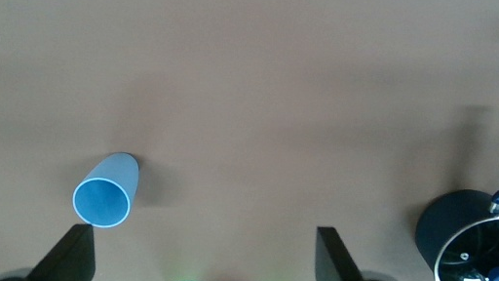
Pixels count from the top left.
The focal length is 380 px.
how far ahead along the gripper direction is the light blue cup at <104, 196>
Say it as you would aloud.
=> Thirty-nine centimetres.
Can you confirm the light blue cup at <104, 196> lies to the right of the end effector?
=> No.
